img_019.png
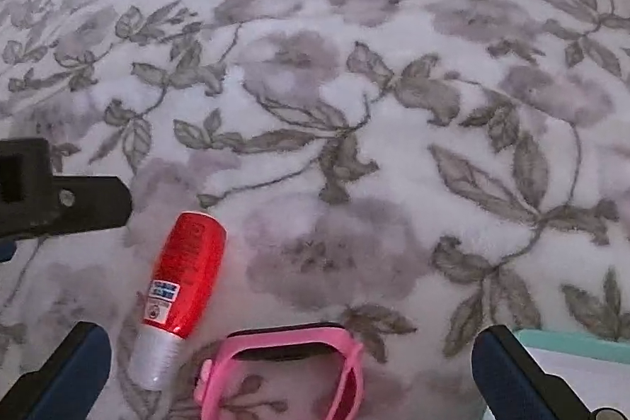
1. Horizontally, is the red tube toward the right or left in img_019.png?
left
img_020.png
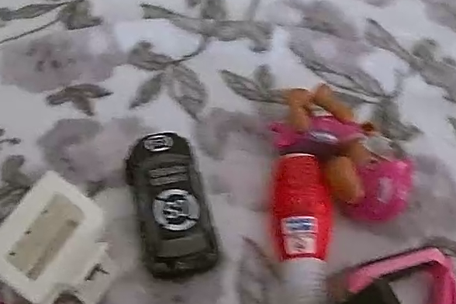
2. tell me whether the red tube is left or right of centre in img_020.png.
right
